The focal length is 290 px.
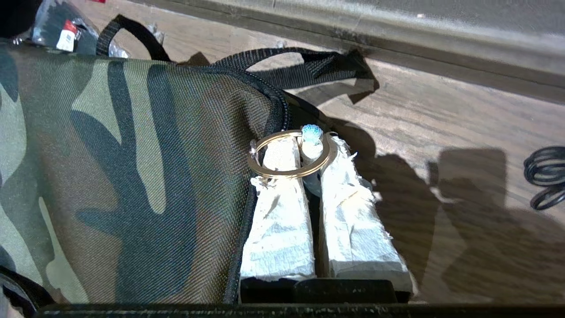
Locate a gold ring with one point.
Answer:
[289,154]

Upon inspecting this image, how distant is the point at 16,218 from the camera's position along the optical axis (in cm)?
26.1

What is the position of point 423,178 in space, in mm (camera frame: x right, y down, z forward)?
(137, 18, 280)

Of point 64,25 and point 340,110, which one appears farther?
point 64,25

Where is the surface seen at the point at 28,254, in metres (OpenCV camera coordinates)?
(-0.232, 0.086, 0.257)

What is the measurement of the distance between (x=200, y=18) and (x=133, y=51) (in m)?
0.124

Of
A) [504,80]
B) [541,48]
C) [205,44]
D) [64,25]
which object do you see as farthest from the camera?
[64,25]

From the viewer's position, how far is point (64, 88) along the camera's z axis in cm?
22.9

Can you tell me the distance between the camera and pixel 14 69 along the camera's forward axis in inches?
9.88

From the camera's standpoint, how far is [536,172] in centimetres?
24.4

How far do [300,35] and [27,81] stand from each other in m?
0.257

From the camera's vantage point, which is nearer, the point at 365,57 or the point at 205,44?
the point at 365,57

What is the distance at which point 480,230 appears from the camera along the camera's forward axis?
26.2 centimetres

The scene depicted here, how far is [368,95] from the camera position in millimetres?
295

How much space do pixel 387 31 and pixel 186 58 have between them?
281 mm

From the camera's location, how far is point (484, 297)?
0.260 meters

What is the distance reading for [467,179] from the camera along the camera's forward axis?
26.6 centimetres

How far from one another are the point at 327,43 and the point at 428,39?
0.104 metres
